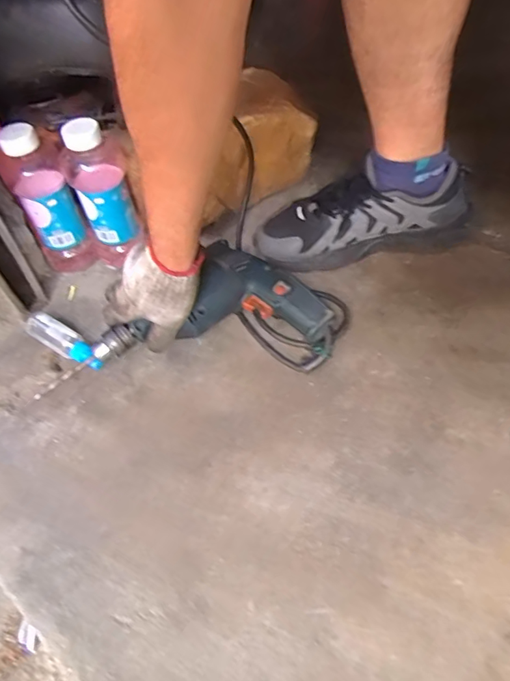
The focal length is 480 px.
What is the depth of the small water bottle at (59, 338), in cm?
57.7
